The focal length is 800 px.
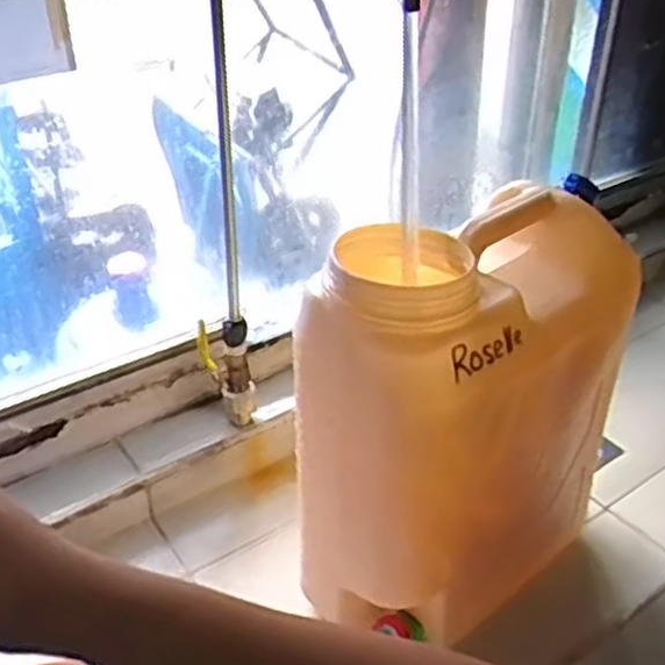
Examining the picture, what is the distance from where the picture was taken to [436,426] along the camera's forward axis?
59.8cm

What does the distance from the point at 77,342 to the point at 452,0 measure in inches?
62.58

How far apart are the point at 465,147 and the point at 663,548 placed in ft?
6.393

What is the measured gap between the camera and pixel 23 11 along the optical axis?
2.356 feet

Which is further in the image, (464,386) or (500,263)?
(500,263)

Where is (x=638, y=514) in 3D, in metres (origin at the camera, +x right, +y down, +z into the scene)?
(0.348, 0.206, 0.915)

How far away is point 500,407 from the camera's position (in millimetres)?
618

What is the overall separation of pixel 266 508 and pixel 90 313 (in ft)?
1.470

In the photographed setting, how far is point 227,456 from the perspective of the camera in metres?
0.985

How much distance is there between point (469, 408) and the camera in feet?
1.965

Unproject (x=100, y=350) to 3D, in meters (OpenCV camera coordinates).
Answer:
(-0.365, 0.028, 1.265)

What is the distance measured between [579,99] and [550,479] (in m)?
0.929

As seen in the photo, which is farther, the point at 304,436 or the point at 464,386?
the point at 304,436

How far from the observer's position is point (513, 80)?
244.1 centimetres

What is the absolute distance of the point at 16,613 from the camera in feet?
1.029

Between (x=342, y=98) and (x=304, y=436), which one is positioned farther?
(x=342, y=98)

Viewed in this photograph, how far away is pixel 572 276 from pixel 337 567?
0.342 metres

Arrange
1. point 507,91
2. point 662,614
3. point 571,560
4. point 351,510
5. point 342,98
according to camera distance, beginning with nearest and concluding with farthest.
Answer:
point 351,510 < point 662,614 < point 571,560 < point 507,91 < point 342,98

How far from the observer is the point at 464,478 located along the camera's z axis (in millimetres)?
637

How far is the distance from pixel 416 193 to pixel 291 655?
3.041 feet

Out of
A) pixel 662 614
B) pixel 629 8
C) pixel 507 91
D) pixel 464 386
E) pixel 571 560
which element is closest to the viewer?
pixel 464 386

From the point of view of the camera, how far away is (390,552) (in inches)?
26.86

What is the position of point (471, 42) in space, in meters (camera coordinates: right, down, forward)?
(0.420, -0.876, 2.393)
